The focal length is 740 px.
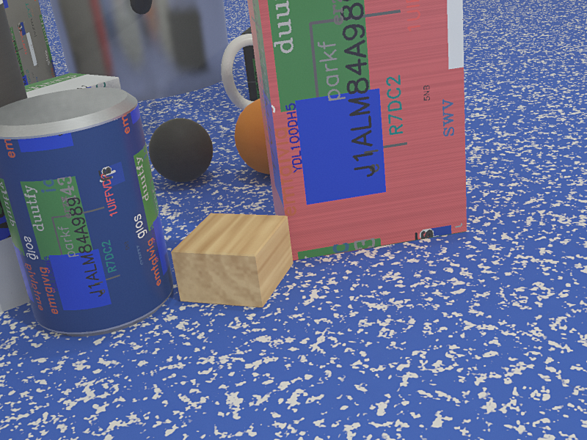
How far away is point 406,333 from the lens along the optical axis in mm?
341

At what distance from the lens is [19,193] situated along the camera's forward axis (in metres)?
0.34

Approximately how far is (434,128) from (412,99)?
22mm

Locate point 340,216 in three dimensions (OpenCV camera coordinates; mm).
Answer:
(26, -2, 415)

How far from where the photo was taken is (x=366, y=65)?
38.4cm

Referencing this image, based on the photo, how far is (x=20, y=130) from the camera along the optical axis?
0.33 m

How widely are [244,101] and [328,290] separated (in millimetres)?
302

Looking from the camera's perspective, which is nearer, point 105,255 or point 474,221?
point 105,255

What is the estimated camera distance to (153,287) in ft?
1.23

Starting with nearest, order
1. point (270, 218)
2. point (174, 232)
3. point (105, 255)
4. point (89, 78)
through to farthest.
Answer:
point (105, 255) → point (270, 218) → point (174, 232) → point (89, 78)

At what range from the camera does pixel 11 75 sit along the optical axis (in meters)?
0.39

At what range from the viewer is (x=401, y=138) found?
403 millimetres

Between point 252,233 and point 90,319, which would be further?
point 252,233

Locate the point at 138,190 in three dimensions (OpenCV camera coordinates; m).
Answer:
(-0.075, -0.014, 0.358)

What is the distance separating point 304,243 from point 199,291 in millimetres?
68

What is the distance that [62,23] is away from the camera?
2.708ft

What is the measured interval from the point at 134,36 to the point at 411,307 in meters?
0.55

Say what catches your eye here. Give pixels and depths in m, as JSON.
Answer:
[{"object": "block", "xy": [233, 259], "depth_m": 0.370}]
